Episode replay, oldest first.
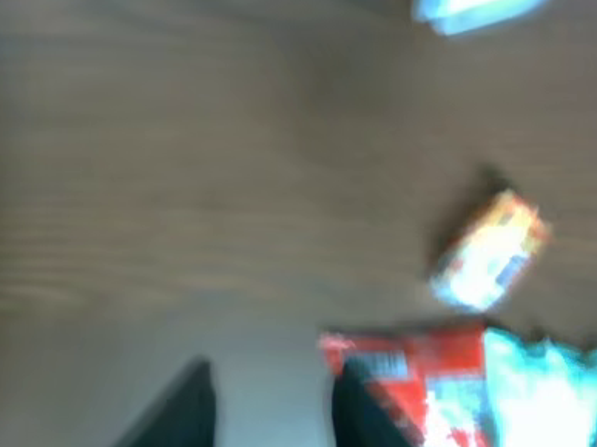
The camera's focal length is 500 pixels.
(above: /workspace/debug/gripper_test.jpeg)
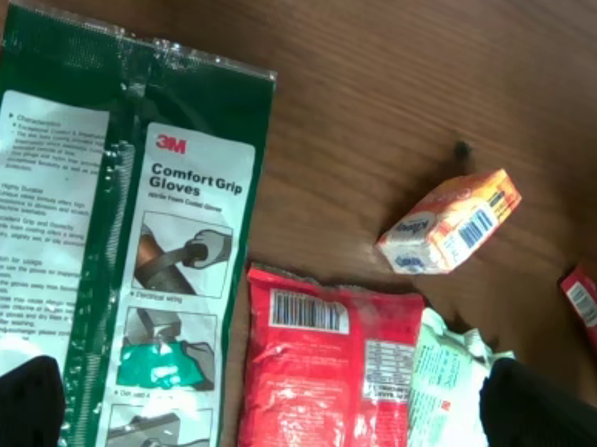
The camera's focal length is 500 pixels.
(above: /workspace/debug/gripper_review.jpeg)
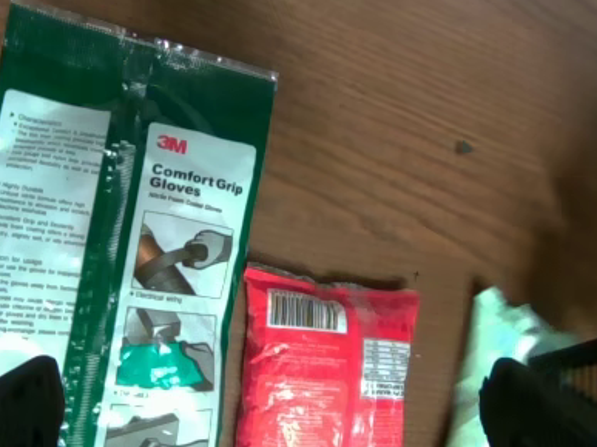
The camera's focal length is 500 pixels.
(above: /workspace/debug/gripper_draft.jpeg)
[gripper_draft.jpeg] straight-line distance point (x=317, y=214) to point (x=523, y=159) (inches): 7
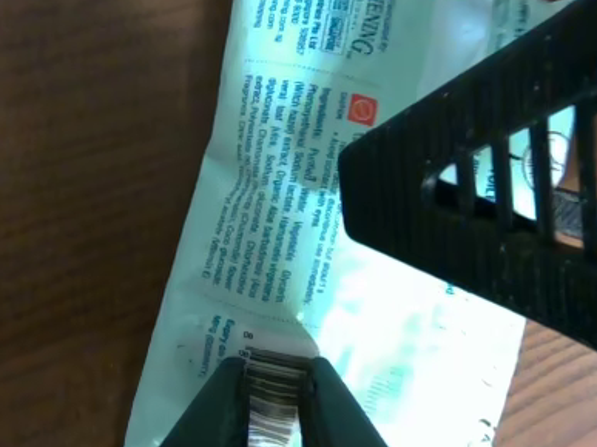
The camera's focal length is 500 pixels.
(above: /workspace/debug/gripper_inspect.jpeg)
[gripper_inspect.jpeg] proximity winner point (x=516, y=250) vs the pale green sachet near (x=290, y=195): point (x=516, y=250)
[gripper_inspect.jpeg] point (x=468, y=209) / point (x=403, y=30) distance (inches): 2
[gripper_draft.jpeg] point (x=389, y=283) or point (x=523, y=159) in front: point (x=389, y=283)
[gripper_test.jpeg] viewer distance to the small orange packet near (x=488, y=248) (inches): 12
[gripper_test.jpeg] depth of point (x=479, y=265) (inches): 12
